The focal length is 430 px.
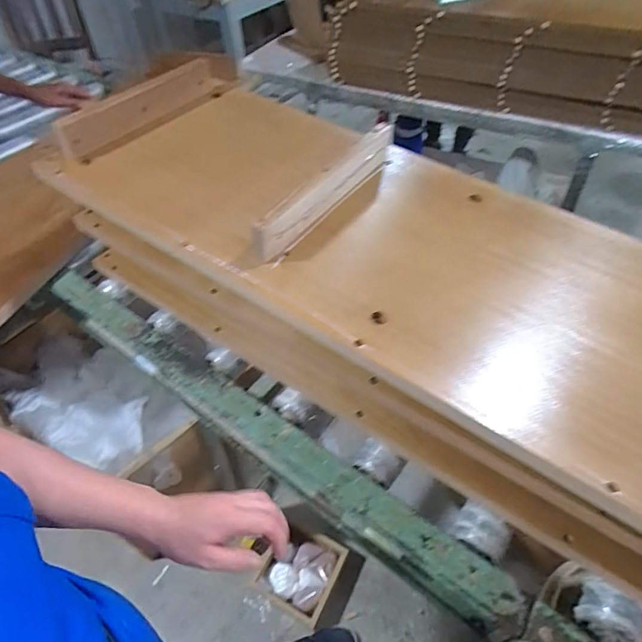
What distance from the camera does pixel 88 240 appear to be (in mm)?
880

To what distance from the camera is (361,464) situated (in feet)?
1.938

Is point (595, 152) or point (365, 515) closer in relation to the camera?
point (365, 515)

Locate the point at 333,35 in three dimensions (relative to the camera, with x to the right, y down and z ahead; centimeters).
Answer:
(4.2, -97.7, 148.7)

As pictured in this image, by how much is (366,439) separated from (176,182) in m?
0.482

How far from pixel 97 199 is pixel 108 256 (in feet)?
0.678

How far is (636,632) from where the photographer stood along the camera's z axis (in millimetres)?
440

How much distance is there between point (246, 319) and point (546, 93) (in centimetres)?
109.7

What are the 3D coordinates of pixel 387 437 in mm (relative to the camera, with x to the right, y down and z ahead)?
(90, 158, 589)

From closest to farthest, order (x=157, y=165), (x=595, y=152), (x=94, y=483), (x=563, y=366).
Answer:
(x=94, y=483) < (x=563, y=366) < (x=157, y=165) < (x=595, y=152)

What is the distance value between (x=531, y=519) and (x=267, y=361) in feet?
1.352

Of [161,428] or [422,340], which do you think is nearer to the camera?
[422,340]

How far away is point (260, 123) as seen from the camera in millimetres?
794

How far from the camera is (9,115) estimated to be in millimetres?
1220

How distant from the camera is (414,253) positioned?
57.9cm

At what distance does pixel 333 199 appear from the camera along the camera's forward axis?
2.088ft

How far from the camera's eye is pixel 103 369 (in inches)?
44.12

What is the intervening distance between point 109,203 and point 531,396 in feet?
1.998

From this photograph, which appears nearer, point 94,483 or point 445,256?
point 94,483

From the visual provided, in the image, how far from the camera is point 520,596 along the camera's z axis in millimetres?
481

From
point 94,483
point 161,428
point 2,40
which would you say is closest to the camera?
point 94,483

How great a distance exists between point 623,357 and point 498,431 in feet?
0.625

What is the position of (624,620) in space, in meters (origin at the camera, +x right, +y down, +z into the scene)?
(0.314, 0.309, 0.448)
